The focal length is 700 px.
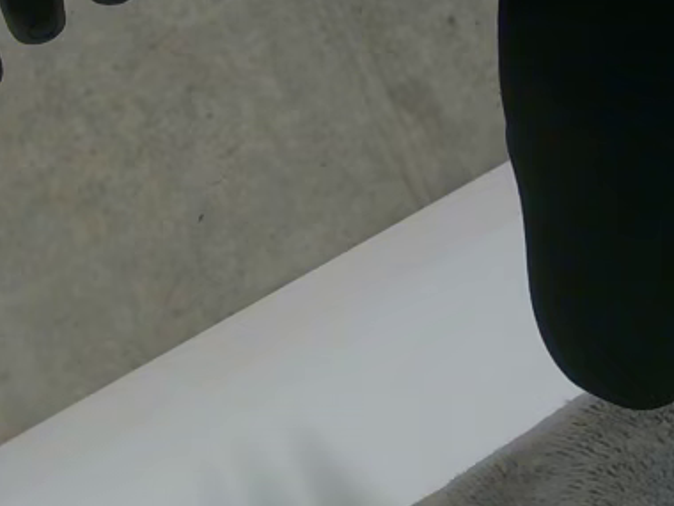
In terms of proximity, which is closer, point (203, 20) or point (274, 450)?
point (274, 450)

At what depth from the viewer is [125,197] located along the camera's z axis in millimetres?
642

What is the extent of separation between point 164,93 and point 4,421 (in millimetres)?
354

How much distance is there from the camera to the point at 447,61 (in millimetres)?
709

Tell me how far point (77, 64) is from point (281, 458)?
0.40m

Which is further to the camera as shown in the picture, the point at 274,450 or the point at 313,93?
the point at 313,93

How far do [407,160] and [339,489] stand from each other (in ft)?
1.26

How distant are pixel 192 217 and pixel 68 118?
0.15 meters

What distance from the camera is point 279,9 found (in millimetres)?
655

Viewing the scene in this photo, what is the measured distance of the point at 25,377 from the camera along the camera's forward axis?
0.64 m

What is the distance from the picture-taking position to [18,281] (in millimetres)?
627

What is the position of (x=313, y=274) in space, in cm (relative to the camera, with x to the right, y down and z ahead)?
(-2.5, 2.1, 69.1)

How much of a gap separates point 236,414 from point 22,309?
25.8 centimetres

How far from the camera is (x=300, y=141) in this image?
0.68m

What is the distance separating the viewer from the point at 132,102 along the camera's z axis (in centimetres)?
63.0

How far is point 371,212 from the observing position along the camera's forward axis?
2.334 ft

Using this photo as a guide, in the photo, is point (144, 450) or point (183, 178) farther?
point (183, 178)

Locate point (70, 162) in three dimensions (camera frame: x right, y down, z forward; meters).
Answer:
(-0.248, -0.084, 0.623)

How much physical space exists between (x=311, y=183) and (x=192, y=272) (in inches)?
5.73

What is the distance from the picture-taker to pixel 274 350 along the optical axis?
0.59m

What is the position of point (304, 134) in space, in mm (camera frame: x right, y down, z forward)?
(-33, -115, 680)
